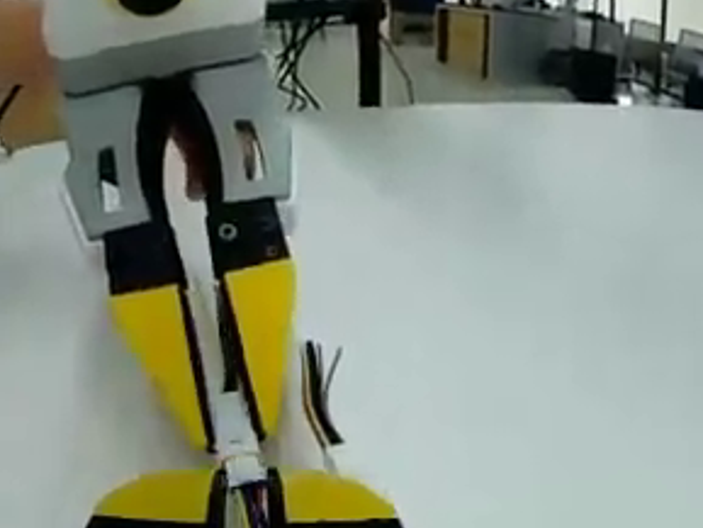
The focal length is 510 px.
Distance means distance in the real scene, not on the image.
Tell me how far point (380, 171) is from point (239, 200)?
0.289m

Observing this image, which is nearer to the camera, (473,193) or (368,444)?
(368,444)

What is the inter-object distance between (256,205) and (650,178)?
458mm

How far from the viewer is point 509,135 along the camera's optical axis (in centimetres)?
54.4

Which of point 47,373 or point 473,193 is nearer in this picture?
point 47,373

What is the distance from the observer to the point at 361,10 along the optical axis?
2.231 feet

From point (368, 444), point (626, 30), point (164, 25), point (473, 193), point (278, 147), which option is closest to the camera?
point (164, 25)

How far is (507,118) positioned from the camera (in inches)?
24.02

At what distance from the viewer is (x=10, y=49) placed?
0.655 ft

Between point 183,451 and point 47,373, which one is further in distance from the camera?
point 47,373

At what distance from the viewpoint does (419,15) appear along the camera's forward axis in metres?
5.542

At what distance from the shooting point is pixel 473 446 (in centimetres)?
18.5

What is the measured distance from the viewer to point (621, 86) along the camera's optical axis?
174.15 inches

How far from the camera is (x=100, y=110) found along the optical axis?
0.156m

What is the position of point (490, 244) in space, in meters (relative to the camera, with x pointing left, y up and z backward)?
(-0.090, 0.012, -0.324)

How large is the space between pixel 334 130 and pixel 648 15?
566.2 cm

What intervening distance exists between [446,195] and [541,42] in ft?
16.754

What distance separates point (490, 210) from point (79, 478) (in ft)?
1.029

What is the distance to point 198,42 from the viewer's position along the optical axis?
0.151m

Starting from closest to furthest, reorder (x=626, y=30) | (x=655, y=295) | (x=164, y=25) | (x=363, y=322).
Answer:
(x=164, y=25) < (x=363, y=322) < (x=655, y=295) < (x=626, y=30)

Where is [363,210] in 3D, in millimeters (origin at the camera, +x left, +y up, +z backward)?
(-9, 37, -362)

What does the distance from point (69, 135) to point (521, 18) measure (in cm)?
524.8

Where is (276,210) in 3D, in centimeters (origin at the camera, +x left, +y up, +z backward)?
(2.2, 1.6, -15.2)
